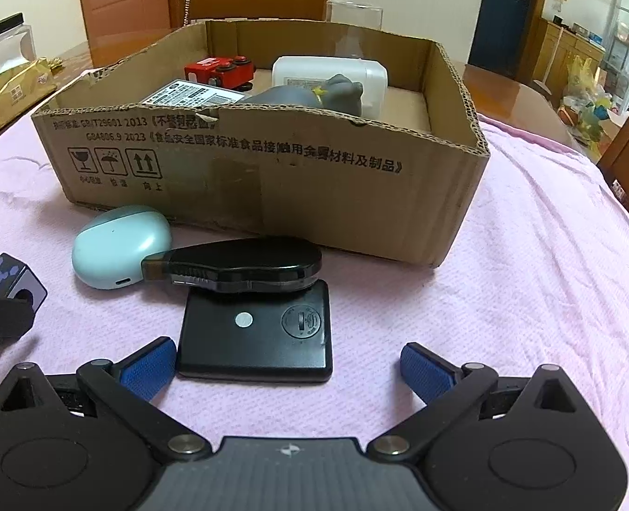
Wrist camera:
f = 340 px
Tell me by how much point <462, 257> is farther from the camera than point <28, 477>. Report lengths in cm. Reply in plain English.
How much farther point <462, 257> is than point <28, 477> from the camera: 16.2 cm.
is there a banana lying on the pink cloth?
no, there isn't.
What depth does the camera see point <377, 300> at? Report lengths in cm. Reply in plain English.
The estimated depth of point <377, 300> from the camera is 17.2 cm.
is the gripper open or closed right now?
the gripper is open, with a wide gap between its blue pads.
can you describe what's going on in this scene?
a gripper with blue pads is facing a table covered with a pink cloth. on the cloth there's a light teal rounded object, a glossy black object and a flat black square item, with an open cardboard box behind them. the box holds a few things, including a red toy-like item, something white and something grey.
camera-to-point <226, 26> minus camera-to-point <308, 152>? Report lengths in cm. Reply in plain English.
The extra depth of point <226, 26> over point <308, 152> is 16.7 cm.
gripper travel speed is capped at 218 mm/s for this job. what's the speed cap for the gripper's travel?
it's capped at 218 mm/s.
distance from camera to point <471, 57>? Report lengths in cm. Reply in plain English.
The range from the camera to point <471, 57> is 295.0 cm.
